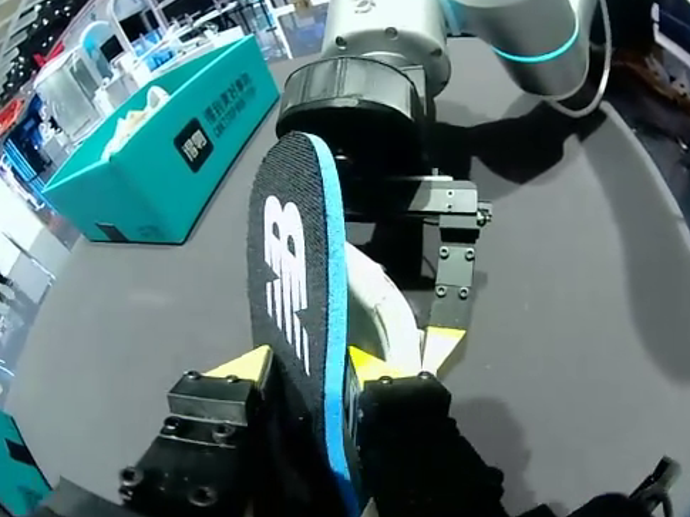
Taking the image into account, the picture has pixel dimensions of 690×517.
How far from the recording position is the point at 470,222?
142 millimetres

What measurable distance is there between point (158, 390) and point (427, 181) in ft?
0.919

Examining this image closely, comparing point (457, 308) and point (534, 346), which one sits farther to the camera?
point (534, 346)

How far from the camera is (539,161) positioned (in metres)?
0.270

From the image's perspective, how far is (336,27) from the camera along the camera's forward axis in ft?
0.516

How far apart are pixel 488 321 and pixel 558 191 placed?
16.2 centimetres

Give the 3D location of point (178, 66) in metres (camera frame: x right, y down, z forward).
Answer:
(-0.341, -0.398, 0.462)

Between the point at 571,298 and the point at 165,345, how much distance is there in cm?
36.3

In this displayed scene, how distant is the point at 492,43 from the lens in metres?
0.179

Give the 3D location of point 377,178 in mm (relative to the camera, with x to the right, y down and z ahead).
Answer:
(18, -43, 158)

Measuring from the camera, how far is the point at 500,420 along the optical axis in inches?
6.19

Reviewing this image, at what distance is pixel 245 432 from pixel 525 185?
0.998 ft

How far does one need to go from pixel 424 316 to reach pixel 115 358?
322 millimetres

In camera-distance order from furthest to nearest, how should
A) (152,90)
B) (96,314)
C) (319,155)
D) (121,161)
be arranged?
1. (152,90)
2. (96,314)
3. (121,161)
4. (319,155)

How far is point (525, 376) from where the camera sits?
16.8 centimetres

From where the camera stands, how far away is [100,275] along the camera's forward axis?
0.346m

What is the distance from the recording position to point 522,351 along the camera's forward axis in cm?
17.9

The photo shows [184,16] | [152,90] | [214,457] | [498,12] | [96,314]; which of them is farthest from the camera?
[184,16]

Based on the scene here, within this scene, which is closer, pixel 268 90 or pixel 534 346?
pixel 534 346

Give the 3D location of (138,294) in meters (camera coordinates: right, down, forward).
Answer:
(-0.247, 0.048, 0.302)

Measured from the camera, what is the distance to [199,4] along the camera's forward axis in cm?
363.6

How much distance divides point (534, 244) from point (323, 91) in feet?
0.695

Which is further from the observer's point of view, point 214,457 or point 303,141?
point 303,141
